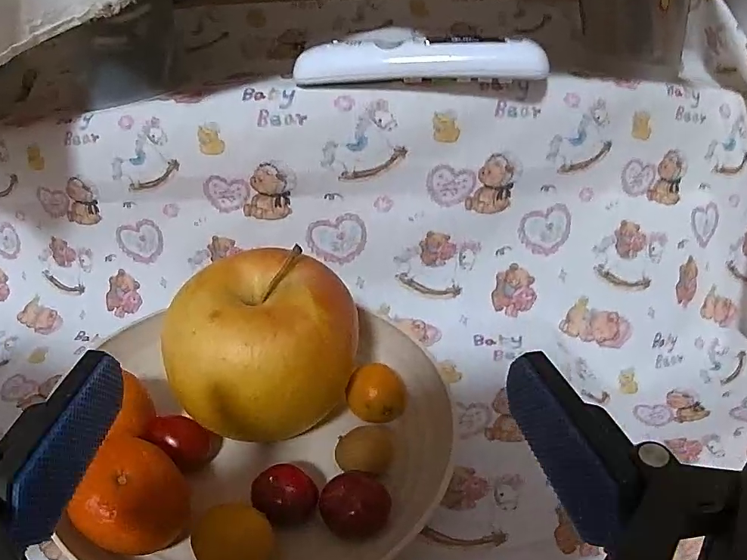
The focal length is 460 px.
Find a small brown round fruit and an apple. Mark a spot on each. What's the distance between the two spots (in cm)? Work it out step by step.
Small brown round fruit: at (368, 448), depth ≈ 16.9 cm
Apple: at (259, 335), depth ≈ 16.7 cm
Gap in the image plane ≈ 6.4 cm
Depth gap = 16.9 - 16.7 = 0.2 cm
Total distance = sqrt(gap in the image plane^2 + depth gap^2) = sqrt(6.4^2 + 0.2^2) = 6.4 cm
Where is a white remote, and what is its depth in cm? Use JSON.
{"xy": [389, 52], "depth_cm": 23.1}
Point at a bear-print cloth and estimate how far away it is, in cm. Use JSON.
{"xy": [599, 223], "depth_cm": 25.6}
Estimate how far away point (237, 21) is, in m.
0.35
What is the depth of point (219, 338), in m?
0.17
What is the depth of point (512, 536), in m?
0.14
